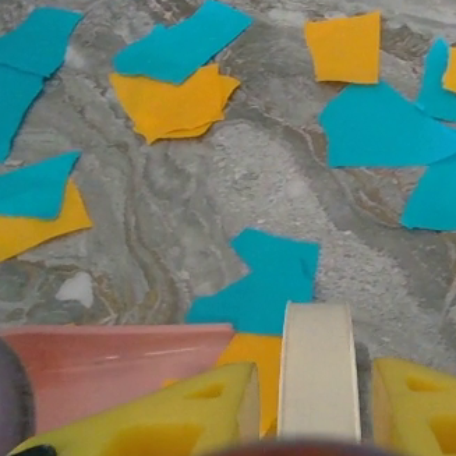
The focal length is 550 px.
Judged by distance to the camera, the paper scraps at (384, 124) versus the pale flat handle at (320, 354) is farther.
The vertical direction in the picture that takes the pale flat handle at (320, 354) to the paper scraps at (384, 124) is up.
